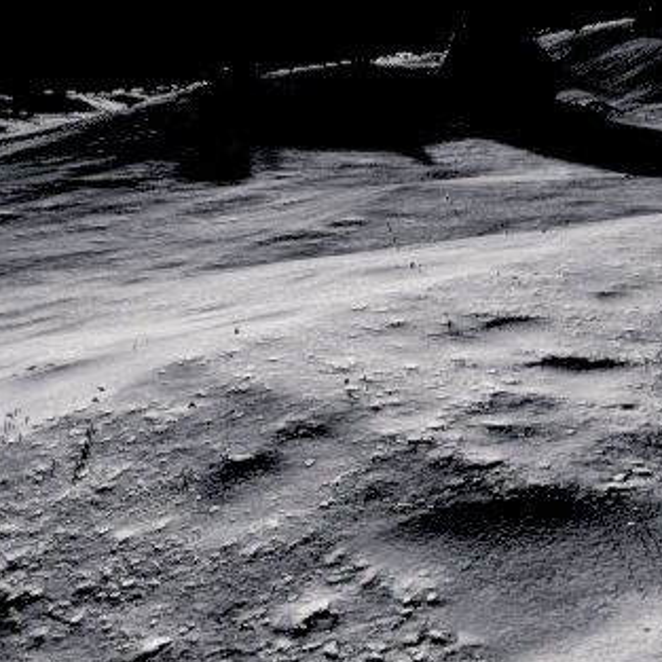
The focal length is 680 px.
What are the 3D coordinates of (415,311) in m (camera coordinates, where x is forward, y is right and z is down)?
(5.62, 0.71, -0.13)

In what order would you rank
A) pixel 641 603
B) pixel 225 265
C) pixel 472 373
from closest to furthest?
pixel 641 603 < pixel 472 373 < pixel 225 265

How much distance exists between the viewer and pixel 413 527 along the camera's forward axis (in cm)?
270

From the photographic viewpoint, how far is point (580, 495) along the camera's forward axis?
2679mm

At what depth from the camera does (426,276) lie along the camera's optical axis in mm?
7465

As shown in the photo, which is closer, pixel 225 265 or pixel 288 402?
pixel 288 402

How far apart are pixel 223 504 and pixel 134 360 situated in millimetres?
2183

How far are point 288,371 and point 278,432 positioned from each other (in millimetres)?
790

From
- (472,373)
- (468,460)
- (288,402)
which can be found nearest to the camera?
(468,460)

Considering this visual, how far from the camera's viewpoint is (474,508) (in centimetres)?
273

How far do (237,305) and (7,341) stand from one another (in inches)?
126

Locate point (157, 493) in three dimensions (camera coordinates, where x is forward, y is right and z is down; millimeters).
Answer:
(3273, -818, 791)

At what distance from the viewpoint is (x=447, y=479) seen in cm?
296

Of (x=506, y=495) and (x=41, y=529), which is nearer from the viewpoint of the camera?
(x=506, y=495)

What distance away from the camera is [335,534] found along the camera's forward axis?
2.75m

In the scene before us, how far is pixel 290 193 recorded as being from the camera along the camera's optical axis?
1831cm

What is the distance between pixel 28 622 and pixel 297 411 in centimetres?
167

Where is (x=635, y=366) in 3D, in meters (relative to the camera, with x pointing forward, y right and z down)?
(4.23, 1.98, 0.23)

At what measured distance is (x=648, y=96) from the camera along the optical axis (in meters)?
63.2

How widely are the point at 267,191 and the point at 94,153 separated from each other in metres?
11.0

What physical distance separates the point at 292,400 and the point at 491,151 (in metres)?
19.3

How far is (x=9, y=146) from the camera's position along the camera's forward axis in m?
33.7
